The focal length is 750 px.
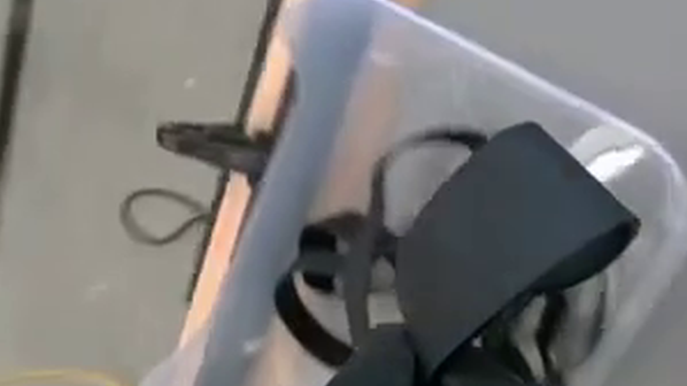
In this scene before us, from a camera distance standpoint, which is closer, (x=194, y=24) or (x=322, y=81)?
(x=322, y=81)

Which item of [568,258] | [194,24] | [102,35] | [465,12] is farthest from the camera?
[102,35]

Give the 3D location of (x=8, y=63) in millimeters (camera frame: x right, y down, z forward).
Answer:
(-771, -296, 1724)

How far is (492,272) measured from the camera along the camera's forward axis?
94 millimetres

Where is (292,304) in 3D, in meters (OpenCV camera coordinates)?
(-0.022, 0.049, 0.321)

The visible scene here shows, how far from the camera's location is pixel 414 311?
0.333 feet

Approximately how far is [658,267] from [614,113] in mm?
58

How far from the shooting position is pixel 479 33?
292 millimetres

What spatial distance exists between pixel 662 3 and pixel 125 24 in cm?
141.0

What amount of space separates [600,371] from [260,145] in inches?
6.52

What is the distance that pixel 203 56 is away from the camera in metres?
1.430

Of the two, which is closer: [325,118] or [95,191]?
[325,118]

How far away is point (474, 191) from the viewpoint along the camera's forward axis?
0.344 feet

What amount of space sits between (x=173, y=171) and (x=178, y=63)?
8.33 inches

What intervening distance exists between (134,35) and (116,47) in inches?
2.25

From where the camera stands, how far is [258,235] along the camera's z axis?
310 mm

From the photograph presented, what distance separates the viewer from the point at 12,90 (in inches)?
67.88

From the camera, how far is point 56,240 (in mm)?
1702

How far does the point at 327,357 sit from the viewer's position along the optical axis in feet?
1.040

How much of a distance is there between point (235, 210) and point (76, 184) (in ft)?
4.603

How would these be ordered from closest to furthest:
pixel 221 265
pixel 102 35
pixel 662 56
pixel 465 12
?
pixel 662 56, pixel 465 12, pixel 221 265, pixel 102 35

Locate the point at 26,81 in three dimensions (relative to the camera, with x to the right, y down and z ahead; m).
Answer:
(-0.718, -0.250, 1.697)

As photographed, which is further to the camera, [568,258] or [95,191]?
[95,191]
